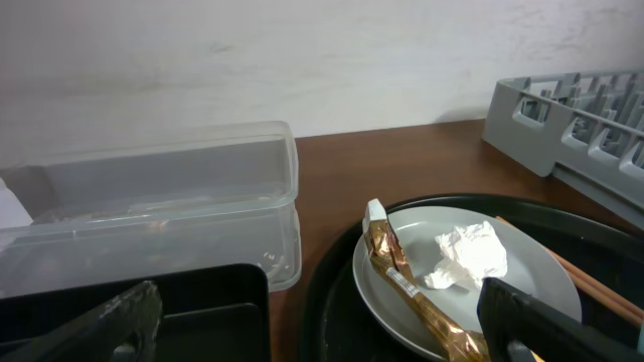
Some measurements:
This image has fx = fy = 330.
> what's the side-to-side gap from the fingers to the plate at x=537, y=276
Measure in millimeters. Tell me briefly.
Roughly 202 millimetres right for the plate.
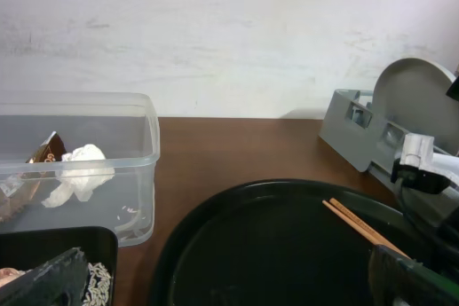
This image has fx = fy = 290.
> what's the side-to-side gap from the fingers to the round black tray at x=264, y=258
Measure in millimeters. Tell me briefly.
Roughly 37 millimetres right for the round black tray at x=264, y=258.
